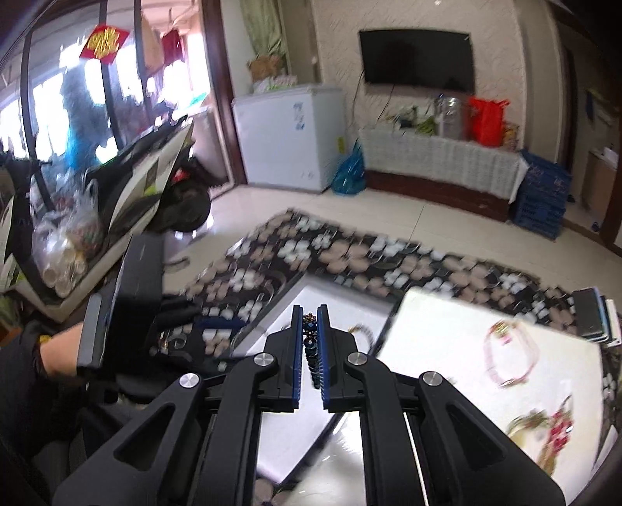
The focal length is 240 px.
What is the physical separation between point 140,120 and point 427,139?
2.119m

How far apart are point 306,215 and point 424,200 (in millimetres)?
1265

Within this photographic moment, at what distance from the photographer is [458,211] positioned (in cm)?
140.4

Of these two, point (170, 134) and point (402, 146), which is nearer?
point (170, 134)

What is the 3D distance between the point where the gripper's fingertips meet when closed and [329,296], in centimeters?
27.7

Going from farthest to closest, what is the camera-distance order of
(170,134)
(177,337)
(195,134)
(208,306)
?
(195,134) → (170,134) → (208,306) → (177,337)

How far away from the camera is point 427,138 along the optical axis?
125.4cm

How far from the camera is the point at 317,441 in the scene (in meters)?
0.198

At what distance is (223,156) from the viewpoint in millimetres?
2105

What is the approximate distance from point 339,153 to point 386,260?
1.636m

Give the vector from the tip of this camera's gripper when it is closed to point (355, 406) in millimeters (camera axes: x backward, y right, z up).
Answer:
(65, 14, -12)

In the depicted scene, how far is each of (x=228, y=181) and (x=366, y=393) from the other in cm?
250.2

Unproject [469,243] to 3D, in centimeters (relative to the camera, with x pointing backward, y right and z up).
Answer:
(-113.2, 91.4, 6.9)

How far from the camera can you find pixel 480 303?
1.105 ft

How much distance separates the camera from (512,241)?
108.6cm

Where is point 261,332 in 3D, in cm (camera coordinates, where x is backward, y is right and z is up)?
(-35.0, -7.0, -11.7)

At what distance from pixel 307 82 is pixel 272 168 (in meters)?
0.919

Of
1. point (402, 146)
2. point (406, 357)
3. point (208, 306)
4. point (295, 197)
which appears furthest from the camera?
point (295, 197)

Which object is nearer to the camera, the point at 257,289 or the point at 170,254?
the point at 257,289

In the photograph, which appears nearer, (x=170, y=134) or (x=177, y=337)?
(x=177, y=337)

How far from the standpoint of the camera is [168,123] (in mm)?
1012

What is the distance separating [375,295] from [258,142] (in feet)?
5.990

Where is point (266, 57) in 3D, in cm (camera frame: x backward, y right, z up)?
(-132.2, -30.5, 148.4)

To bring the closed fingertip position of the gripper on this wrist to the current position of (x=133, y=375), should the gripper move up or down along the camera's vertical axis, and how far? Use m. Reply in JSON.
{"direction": "down", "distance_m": 0.052}

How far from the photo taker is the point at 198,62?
2146mm

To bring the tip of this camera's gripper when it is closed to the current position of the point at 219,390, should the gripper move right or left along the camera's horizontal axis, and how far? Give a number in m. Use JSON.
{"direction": "left", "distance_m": 0.031}

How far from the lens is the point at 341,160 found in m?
1.899
